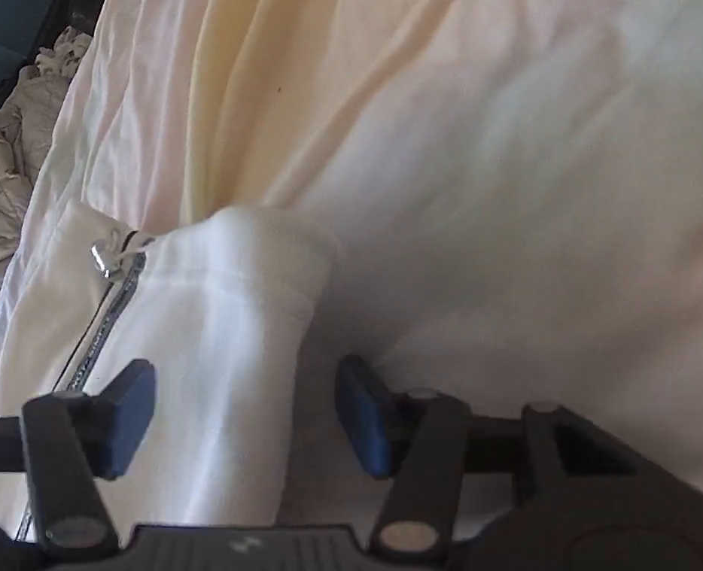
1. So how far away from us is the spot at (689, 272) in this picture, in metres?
0.101
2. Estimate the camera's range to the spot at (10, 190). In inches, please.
36.1
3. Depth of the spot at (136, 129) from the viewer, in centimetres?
33.5
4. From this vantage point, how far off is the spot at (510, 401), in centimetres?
12.5
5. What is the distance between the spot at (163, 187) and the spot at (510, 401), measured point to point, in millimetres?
233
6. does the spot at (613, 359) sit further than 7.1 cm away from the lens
yes
